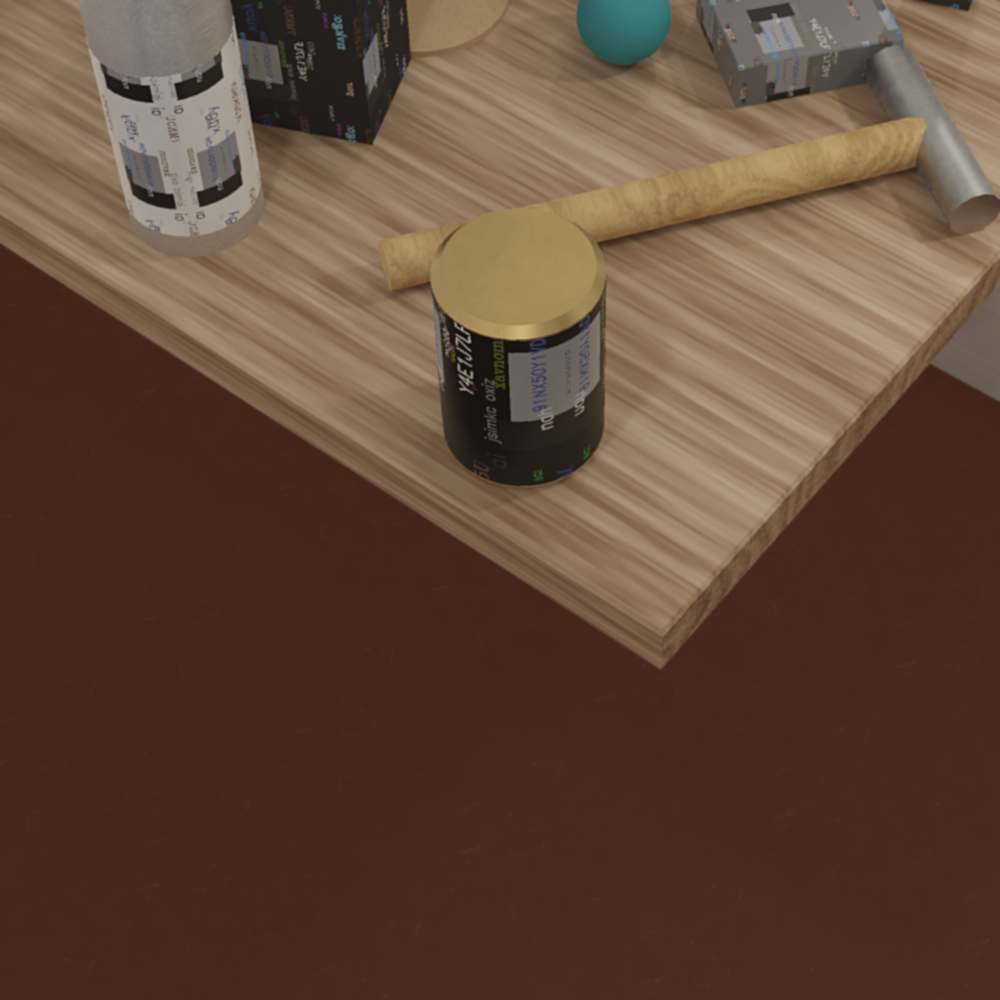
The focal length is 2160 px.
Let me know the depth of the hammer located at 772,175. No need to be exact.
Answer:
Around 105 centimeters
Is the can located at 520,345 nearer than 200 centimeters to the camera or not? Answer yes or no.
Answer:
Yes
From the camera, how far is the spot at pixel 537,217? No need to be exact.
Answer:
Around 92 centimeters
In terms of distance to the camera, which is greater: the spot at pixel 461,714 or the spot at pixel 82,57?
Answer:
The spot at pixel 461,714
Depth check: is the spot at pixel 115,322 in front of the spot at pixel 930,181 from the camera's point of view? Answer yes or no.
Answer:
No
How far back from the lens is the spot at pixel 92,87? No need to be exact.
Answer:
Around 114 centimeters
How far from the camera would you say the spot at pixel 995,299 is? No need to be exact.
Answer:
Around 201 centimeters
